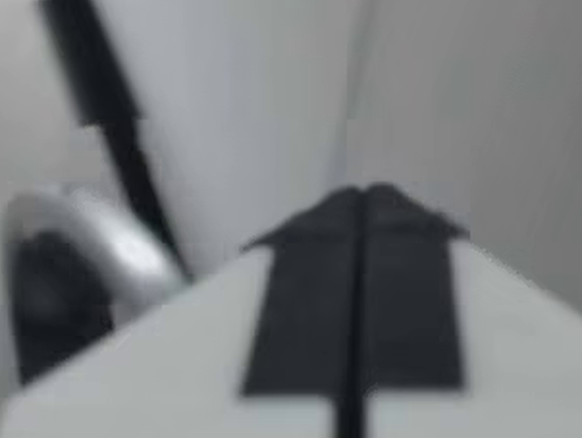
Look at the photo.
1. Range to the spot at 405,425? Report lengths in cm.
Estimated at 7.1 centimetres.
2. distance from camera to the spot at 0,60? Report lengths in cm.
Roughly 77.6 centimetres.
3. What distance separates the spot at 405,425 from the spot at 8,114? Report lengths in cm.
roughly 74.2 centimetres
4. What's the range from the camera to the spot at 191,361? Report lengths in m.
The camera is 0.078 metres from the spot at 191,361.
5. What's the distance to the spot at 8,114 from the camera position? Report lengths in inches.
It's about 30.9 inches away.
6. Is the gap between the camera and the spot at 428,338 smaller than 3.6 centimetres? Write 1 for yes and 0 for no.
0
